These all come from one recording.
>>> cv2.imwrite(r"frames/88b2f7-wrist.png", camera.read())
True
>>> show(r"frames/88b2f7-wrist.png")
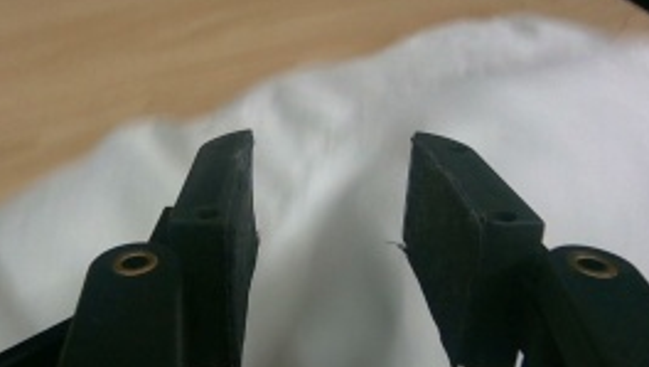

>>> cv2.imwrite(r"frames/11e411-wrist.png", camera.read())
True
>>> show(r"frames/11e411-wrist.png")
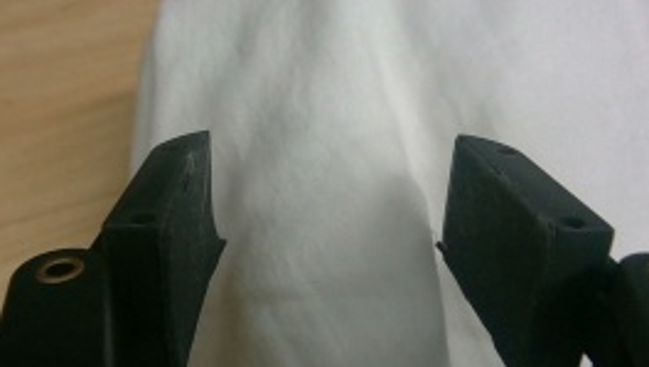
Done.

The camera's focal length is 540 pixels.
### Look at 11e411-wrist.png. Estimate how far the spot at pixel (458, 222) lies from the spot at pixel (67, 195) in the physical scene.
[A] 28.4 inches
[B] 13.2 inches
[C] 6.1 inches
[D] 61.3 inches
C

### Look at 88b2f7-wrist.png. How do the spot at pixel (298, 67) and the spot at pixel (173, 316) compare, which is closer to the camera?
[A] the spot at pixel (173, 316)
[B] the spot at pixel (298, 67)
A

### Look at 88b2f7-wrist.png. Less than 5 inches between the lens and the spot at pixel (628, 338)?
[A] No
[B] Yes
B

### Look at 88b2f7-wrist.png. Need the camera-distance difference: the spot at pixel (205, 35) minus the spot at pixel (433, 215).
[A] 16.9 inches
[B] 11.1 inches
B

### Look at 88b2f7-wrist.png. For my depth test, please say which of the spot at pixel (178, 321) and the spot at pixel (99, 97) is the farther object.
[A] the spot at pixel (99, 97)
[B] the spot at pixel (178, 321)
A

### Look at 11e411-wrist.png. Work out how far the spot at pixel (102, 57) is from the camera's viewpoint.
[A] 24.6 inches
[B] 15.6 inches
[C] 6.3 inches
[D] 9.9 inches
D

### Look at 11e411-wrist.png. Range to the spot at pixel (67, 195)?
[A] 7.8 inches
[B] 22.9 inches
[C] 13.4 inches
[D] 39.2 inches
A

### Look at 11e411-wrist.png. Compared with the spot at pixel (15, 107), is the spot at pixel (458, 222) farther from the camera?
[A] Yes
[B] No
B

